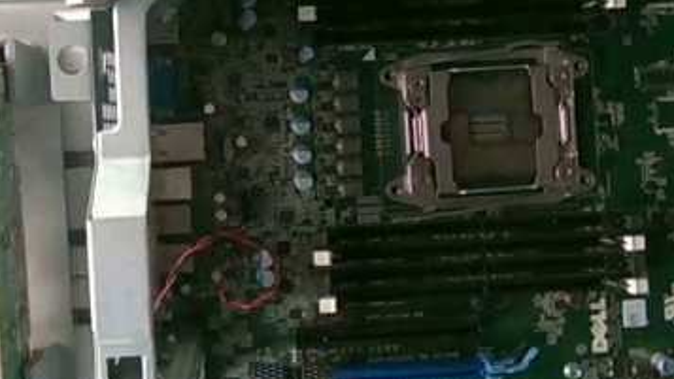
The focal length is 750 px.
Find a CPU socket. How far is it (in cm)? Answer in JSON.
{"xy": [489, 114], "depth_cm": 35.8}
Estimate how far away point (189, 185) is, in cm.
33.2
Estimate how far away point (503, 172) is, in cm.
35.7
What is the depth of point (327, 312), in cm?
33.9
